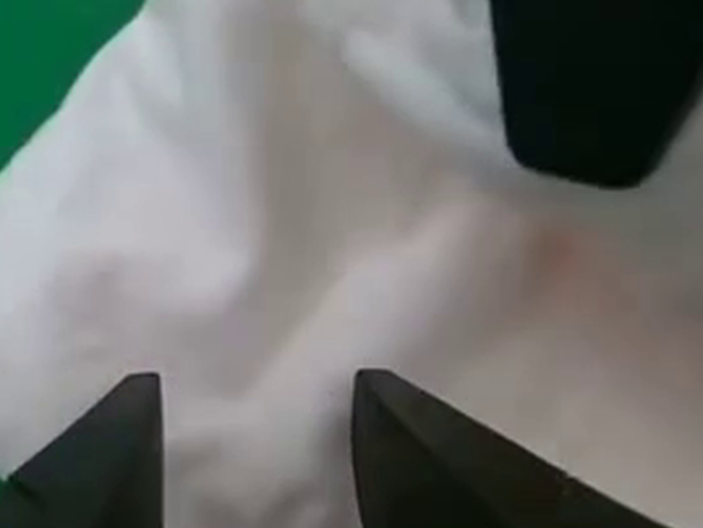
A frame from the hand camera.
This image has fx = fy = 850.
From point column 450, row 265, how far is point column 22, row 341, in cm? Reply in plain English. The distance is about 6.3 centimetres.
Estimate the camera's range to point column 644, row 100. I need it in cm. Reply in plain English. Roughly 7.9 centimetres from the viewpoint.
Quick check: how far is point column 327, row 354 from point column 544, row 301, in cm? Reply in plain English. 3.5 centimetres
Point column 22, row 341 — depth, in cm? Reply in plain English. The camera is 11.7 centimetres from point column 22, row 341.
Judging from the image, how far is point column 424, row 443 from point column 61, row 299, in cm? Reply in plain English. About 5.9 centimetres, straight-line.
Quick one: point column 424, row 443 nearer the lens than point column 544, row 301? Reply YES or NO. YES
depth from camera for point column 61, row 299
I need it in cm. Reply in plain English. About 11.8 centimetres.
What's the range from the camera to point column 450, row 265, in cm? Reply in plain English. I'd estimate 12.9 centimetres.
